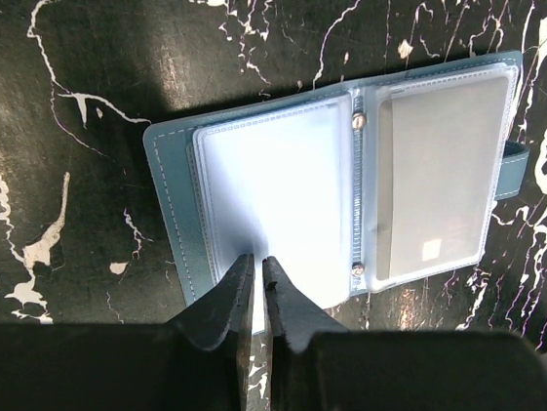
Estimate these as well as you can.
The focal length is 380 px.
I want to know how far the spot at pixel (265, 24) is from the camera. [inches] Roughly 4.9 inches from the viewpoint.
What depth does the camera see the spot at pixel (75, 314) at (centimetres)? Roughly 13.7 centimetres from the viewpoint.
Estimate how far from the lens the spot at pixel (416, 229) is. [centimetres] Roughly 17.1 centimetres from the viewpoint.
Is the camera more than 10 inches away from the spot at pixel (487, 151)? no
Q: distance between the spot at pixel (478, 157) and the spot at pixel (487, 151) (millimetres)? Around 4 millimetres, point to point.
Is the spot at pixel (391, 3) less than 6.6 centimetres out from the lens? no
